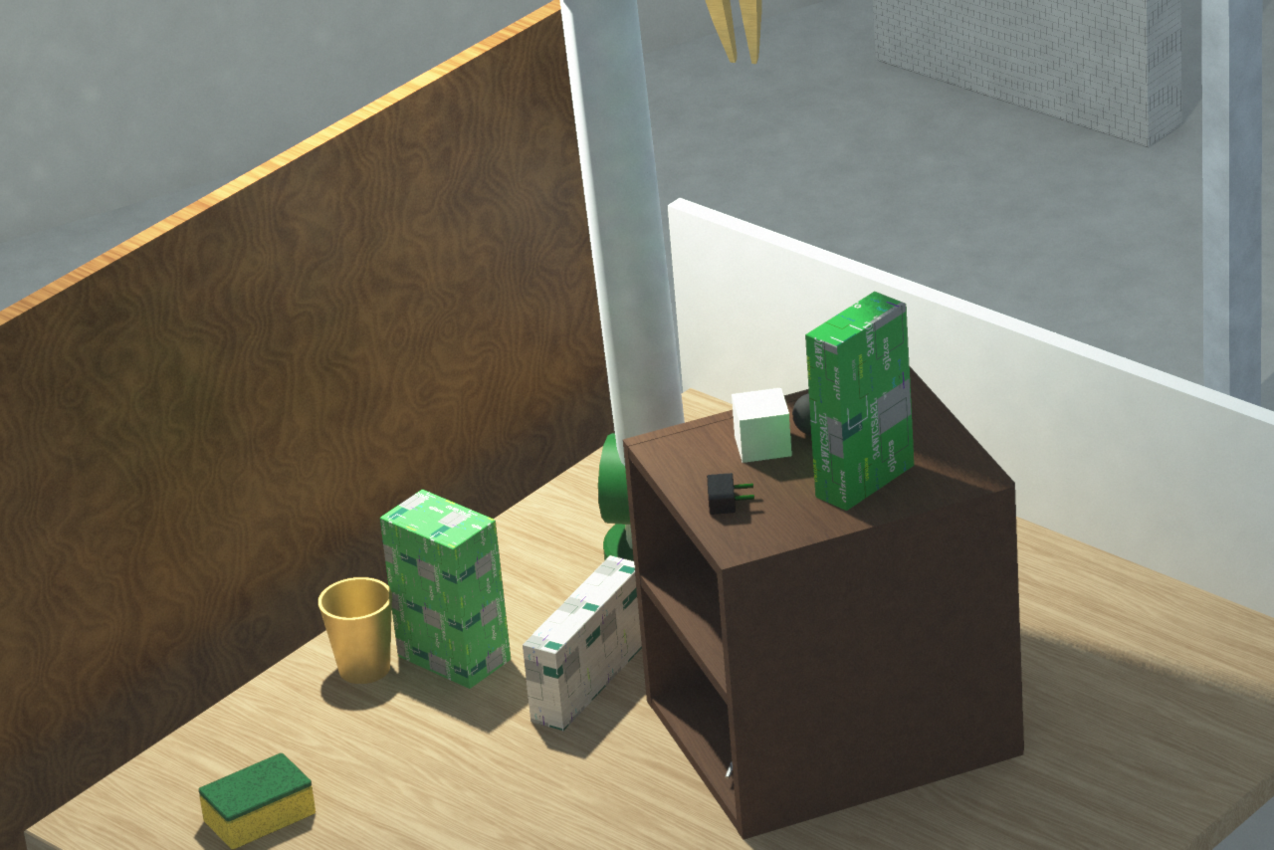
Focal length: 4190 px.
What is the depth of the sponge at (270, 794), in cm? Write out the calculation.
Real span ≈ 10.5 cm
Endpoints: (206, 822), (308, 778)
Span in the image = √((308 − 206)² + (822 − 778)²) = 111 px
Depth = focal length × real span / span in the image = 4190 × 10.5 / 111 = 396.4 cm
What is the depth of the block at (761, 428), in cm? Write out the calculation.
Real span ≈ 6.3 cm
Endpoints: (757, 392), (766, 459)
Span in the image = √((766 − 757)² + (459 − 392)²) = 68 px
Depth = focal length × real span / span in the image = 4190 × 6.3 / 68 = 388.2 cm
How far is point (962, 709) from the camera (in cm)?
393.0
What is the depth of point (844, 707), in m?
3.875
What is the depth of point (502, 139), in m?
4.341
